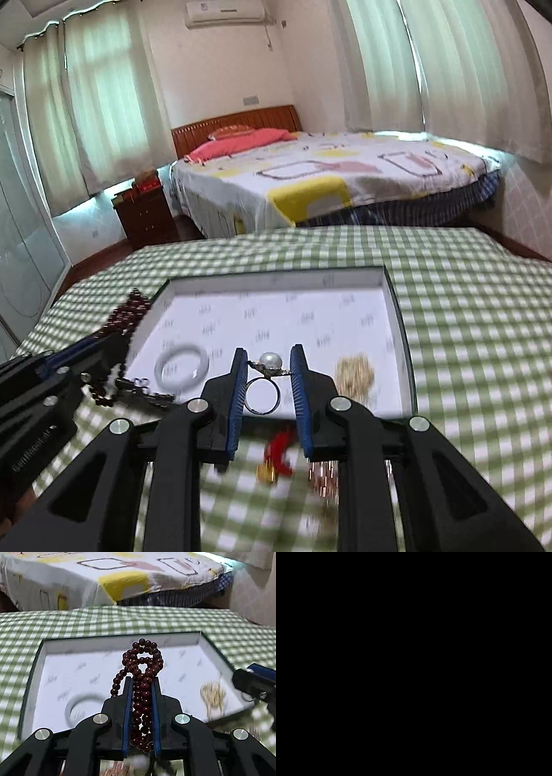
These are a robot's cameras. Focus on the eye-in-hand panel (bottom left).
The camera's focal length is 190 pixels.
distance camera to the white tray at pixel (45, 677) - 30 cm.
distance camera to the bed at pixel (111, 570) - 63 cm.
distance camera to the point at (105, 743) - 7 cm.
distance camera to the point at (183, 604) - 100 cm.
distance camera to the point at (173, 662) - 36 cm.
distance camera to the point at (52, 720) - 24 cm.
